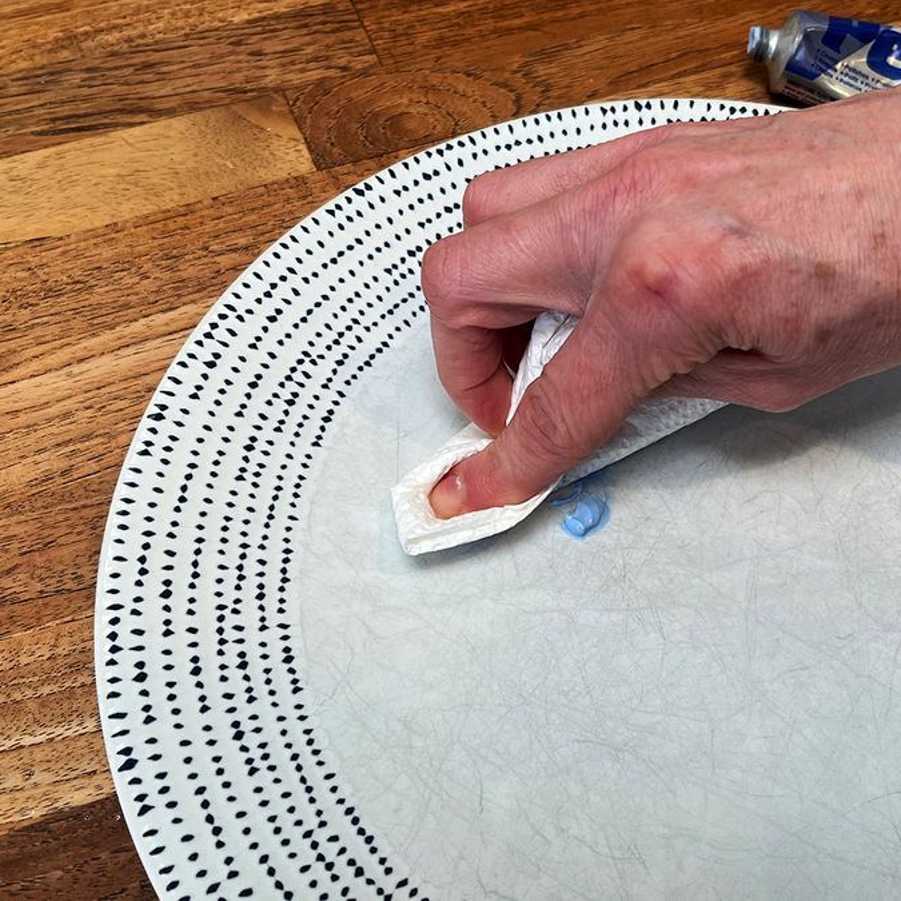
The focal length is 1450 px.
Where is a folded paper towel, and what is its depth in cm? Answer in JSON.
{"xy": [473, 441], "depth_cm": 32.9}
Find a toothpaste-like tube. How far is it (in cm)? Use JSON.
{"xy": [848, 56], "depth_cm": 39.4}
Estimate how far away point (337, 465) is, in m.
0.328
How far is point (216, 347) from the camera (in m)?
0.331
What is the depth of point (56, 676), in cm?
30.7
